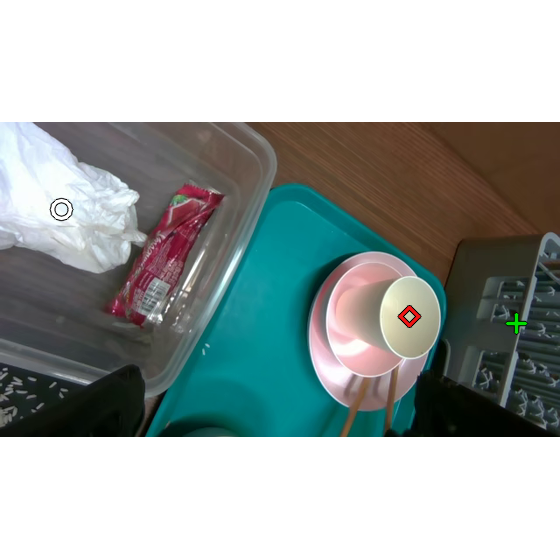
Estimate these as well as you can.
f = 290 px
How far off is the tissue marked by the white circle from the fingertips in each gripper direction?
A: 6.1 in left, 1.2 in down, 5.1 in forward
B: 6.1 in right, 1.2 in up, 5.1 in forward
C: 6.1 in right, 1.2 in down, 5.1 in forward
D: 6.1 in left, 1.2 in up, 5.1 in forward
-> D
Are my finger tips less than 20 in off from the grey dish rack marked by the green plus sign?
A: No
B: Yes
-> B
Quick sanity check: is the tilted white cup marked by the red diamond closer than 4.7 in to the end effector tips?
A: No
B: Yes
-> A
